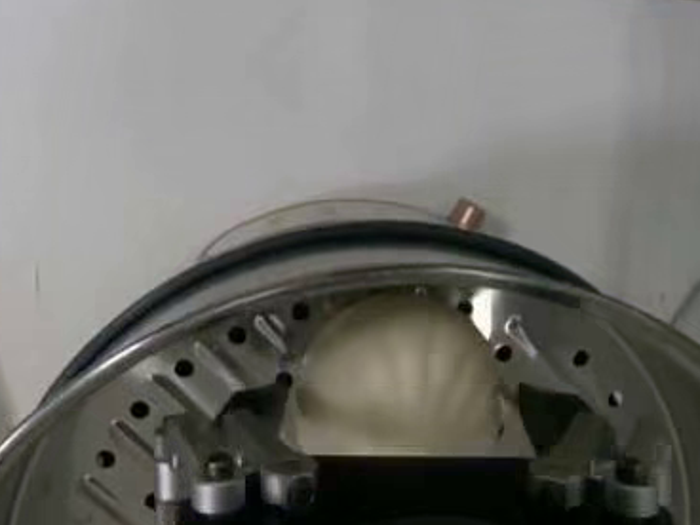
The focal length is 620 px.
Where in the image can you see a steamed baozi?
[390,377]

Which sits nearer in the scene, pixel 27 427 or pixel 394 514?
pixel 394 514

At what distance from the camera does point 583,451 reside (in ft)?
0.524

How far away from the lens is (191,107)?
0.352 metres

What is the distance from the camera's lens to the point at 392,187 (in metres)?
0.373

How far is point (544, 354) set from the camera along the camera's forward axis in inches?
9.90

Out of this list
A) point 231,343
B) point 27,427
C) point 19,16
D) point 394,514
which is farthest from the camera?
point 19,16

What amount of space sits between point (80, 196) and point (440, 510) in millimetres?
288

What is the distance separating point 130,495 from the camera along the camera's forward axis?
0.240 meters

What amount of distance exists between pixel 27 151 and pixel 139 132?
61 mm

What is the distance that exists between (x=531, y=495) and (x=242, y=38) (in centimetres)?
28.9

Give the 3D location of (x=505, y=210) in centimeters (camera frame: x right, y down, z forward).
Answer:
(9.6, -3.3, 38.3)

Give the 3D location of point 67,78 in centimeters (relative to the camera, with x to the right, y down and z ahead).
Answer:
(-15.4, -10.0, 34.2)

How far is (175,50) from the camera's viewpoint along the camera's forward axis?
0.346 meters

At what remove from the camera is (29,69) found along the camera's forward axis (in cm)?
33.9

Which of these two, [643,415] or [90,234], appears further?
[90,234]

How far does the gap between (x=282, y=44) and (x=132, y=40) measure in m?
0.082

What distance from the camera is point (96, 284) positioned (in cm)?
36.5
